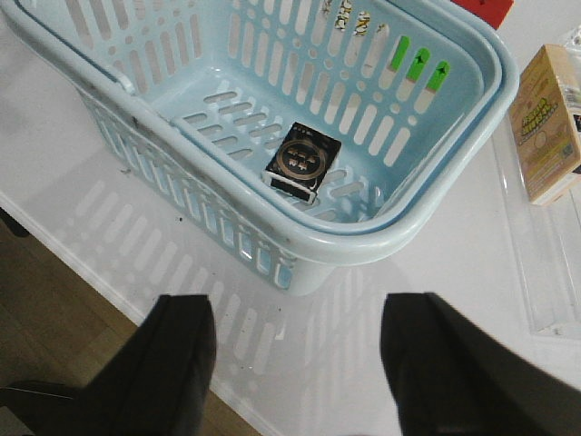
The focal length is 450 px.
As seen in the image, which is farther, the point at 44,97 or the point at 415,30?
the point at 44,97

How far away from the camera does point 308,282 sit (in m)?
0.350

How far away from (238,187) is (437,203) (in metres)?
0.110

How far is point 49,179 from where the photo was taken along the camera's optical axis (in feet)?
1.395

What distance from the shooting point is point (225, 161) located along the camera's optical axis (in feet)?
0.756

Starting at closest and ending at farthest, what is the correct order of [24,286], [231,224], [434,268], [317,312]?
1. [231,224]
2. [317,312]
3. [434,268]
4. [24,286]

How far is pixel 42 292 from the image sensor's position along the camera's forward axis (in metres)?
1.185

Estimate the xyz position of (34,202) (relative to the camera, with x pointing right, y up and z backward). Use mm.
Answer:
(-231, 5, -412)

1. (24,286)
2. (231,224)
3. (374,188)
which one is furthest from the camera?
(24,286)

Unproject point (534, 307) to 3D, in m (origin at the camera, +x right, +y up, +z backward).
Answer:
(0.233, -0.094, -0.426)

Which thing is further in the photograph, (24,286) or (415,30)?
(24,286)

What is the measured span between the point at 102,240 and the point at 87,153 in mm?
99

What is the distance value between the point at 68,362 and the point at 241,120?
0.924m

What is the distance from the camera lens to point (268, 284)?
40.0cm

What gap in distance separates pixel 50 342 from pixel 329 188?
3.251 ft

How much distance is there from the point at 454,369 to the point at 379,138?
1.246 ft

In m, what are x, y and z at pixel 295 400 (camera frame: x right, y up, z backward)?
(0.006, -0.153, -0.358)

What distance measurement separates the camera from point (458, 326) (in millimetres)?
93

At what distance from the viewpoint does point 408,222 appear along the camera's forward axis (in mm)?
234

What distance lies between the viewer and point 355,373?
14.73 inches

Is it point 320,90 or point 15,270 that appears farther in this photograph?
point 15,270

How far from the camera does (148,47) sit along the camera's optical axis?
16.70 inches

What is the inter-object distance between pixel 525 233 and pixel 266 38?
33.1 cm
